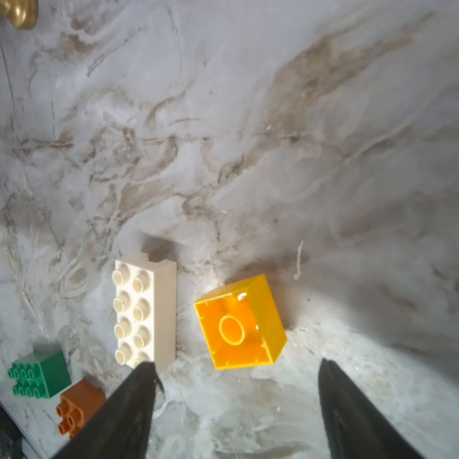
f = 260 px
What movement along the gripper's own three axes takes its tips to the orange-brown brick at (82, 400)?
12.8 centimeters to the left; 12.2 centimeters down; 6.5 centimeters forward
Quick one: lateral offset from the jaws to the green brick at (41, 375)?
17.5 centimeters to the left
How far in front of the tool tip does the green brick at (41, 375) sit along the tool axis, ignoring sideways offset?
8.5 centimeters
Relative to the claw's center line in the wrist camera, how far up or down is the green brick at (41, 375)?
12.2 centimeters down
